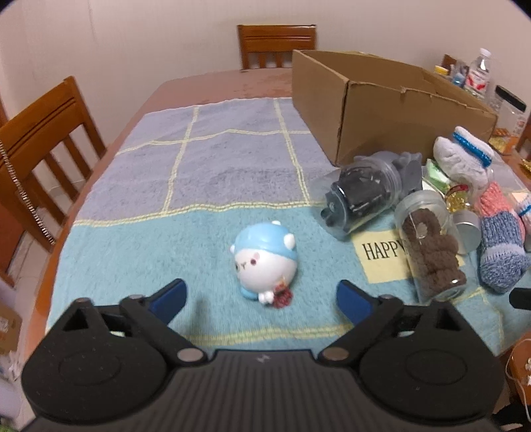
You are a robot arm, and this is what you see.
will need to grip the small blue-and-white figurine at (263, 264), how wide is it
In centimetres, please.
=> 4.0
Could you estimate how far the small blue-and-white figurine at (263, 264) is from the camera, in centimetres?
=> 15.1
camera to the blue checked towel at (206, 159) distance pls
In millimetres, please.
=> 297
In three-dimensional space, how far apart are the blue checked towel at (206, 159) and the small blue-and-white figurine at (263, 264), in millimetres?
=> 193
